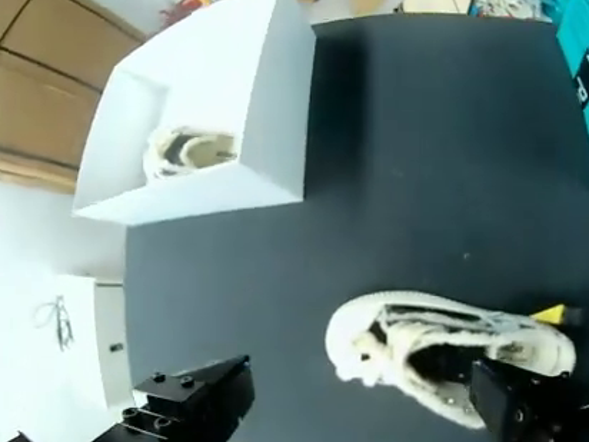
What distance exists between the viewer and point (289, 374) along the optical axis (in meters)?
0.349

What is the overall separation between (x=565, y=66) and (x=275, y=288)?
52.8 cm

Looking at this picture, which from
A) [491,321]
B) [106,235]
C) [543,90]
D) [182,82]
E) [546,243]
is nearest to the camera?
[491,321]

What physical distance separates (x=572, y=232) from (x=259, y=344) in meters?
0.417

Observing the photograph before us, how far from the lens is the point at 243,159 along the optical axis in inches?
10.35

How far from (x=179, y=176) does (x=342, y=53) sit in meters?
0.301

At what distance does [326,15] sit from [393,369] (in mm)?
1770

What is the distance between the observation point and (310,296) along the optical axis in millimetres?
355

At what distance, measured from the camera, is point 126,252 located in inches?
21.09

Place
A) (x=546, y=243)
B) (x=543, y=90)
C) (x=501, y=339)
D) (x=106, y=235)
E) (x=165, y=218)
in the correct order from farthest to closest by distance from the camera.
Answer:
(x=106, y=235) → (x=165, y=218) → (x=543, y=90) → (x=546, y=243) → (x=501, y=339)

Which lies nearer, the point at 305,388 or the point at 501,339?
the point at 501,339

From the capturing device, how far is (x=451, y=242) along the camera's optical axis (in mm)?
298

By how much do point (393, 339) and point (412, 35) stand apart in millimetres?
421

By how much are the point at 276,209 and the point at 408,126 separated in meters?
0.198

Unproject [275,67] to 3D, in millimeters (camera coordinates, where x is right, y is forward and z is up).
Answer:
(-30, 311, 172)

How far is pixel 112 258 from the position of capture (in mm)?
964

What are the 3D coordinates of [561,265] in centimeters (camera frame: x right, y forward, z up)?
(29.1, 23.5, -4.1)

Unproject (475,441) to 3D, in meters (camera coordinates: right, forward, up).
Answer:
(0.198, 0.233, -0.256)

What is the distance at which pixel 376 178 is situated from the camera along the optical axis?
348 mm

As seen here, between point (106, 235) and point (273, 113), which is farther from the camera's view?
point (106, 235)

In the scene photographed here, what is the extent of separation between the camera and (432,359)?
276 millimetres

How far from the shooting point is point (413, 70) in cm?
35.7

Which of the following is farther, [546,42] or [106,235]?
[106,235]
